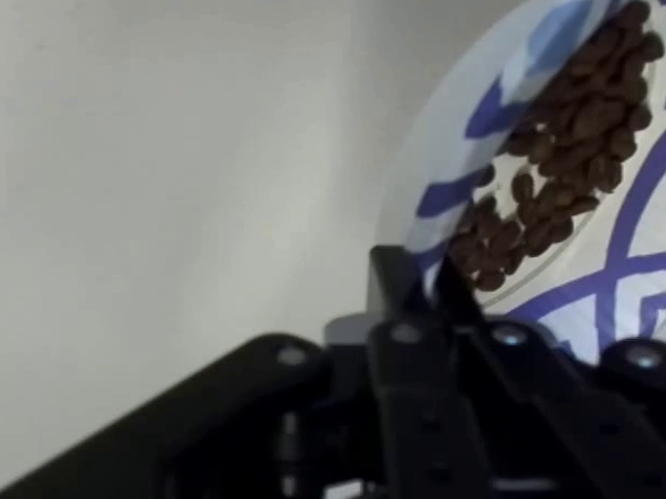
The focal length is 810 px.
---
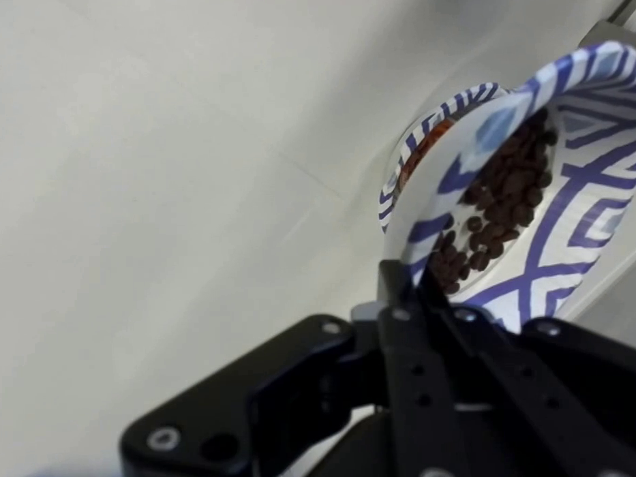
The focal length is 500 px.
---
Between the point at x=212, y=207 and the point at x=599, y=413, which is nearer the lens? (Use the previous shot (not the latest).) point at x=599, y=413
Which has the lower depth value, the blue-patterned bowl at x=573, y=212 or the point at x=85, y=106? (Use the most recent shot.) blue-patterned bowl at x=573, y=212
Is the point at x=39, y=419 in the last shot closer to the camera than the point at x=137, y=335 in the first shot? no
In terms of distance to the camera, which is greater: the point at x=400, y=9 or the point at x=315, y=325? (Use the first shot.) point at x=315, y=325
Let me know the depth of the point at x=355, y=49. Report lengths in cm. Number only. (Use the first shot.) 22.4
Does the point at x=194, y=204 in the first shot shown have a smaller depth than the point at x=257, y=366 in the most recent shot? no
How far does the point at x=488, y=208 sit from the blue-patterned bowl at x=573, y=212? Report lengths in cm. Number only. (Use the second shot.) 3.9
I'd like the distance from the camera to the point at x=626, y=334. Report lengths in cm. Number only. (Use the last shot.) 55.4
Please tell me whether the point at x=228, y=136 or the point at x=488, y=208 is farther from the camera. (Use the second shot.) point at x=228, y=136
